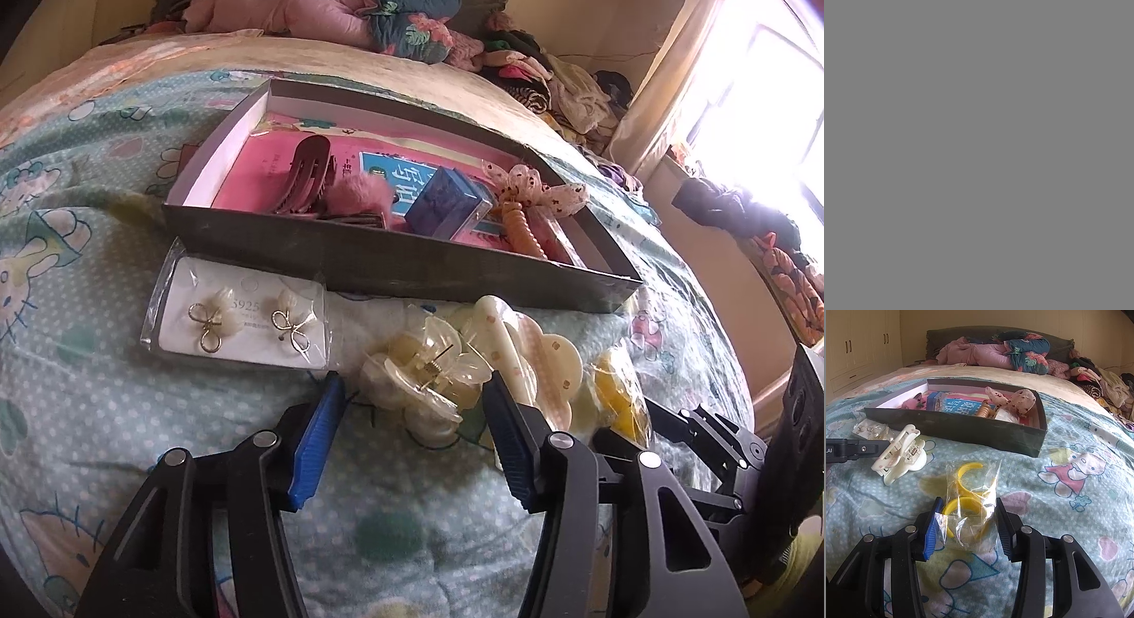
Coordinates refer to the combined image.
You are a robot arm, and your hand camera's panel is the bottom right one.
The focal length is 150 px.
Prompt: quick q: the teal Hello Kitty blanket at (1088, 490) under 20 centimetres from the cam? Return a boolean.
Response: true

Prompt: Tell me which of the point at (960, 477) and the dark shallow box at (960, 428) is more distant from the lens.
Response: It would be the dark shallow box at (960, 428).

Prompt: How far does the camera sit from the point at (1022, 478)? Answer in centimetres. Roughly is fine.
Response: Somewhere near 14 centimetres.

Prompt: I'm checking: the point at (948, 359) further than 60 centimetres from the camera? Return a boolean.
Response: true

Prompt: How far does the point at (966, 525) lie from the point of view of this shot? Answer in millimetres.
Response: Looks like 96 millimetres.

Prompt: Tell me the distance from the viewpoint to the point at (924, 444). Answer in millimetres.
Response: 135 millimetres, roughly.

